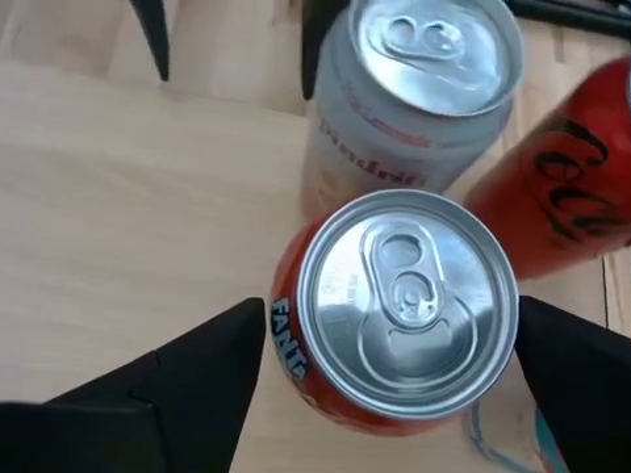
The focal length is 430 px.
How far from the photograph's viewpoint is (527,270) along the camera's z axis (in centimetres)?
20.7

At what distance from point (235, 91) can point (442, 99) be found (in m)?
0.325

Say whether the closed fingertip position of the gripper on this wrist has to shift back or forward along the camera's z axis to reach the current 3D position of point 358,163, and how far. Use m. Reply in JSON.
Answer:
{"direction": "forward", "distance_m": 0.034}

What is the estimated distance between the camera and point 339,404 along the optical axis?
0.295 ft

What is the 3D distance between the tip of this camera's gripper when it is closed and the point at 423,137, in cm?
5.2

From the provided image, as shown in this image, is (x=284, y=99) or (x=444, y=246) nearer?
(x=444, y=246)

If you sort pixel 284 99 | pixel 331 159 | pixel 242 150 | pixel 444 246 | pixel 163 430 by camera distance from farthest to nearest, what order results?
pixel 284 99 → pixel 242 150 → pixel 331 159 → pixel 444 246 → pixel 163 430

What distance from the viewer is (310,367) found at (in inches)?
3.54

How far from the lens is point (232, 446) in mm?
86

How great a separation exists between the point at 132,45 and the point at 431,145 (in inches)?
15.17

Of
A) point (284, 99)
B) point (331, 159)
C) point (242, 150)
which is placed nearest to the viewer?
point (331, 159)

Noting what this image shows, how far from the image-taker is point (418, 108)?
11.7cm

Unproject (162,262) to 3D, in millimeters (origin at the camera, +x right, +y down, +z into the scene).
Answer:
(-74, 13, 214)

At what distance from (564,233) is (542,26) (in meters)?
0.426

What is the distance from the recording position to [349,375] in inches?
3.44

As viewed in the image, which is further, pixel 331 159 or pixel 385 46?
pixel 331 159

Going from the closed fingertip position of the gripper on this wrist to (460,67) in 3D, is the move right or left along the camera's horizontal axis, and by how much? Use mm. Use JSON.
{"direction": "right", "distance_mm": 22}

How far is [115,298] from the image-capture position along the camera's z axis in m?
0.207

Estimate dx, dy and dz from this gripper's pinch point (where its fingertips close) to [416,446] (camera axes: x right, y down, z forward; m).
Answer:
(0.028, 0.082, 0.093)

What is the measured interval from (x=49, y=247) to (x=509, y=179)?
21.5cm

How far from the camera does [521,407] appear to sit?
17.6 centimetres

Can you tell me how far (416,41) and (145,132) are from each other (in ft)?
0.535

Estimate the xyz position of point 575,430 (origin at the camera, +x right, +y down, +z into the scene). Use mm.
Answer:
(50, 37, 76)

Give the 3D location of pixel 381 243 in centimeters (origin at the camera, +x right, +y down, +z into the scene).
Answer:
(1.5, 0.2, 9.7)

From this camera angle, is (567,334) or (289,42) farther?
(289,42)

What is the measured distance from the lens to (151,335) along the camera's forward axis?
0.203 metres

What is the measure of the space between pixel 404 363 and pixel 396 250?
0.083 ft
